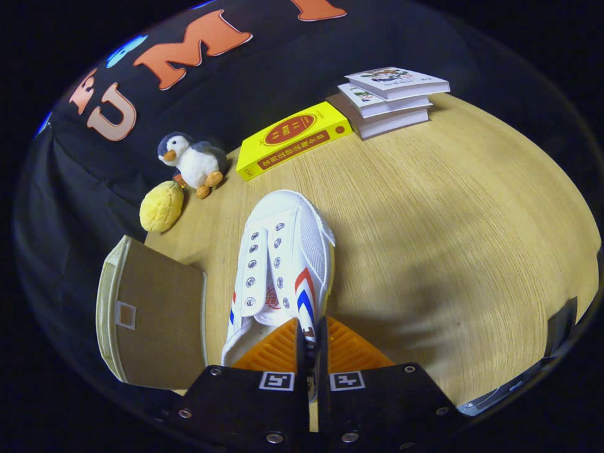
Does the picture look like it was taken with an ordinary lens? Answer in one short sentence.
No, it has a rounded, fisheye-style view with dark corners.
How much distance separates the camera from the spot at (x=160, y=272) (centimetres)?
25.2 cm.
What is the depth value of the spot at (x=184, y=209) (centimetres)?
55.6 cm.
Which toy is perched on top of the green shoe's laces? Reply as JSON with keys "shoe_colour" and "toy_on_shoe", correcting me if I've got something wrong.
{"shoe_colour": "mostly white, not green", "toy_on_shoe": null}
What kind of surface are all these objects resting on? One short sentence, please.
They are resting on a light wood-grain tabletop.
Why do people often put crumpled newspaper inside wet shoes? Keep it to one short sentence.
The paper soaks up moisture and helps the shoes keep their shape as they dry.
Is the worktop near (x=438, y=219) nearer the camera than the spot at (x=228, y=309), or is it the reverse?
The worktop near (x=438, y=219).
